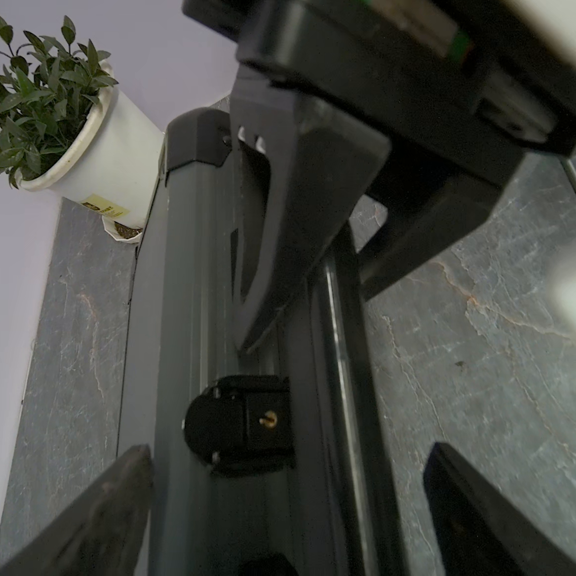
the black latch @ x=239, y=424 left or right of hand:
left
